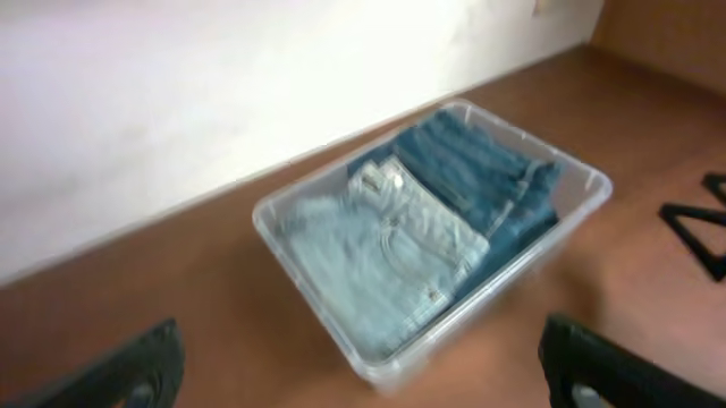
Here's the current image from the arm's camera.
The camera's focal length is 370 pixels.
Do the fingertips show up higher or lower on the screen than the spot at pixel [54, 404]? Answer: Higher.
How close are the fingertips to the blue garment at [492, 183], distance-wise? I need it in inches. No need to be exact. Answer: 17 in.
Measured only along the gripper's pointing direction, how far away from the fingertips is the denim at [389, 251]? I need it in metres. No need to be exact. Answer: 0.30 m.
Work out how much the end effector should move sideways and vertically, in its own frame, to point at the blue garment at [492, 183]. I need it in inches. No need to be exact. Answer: 7 in to the right, 5 in down.
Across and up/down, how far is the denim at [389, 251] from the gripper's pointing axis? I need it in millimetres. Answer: 31 mm to the right, 169 mm down.
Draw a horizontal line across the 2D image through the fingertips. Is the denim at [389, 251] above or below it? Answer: Above.
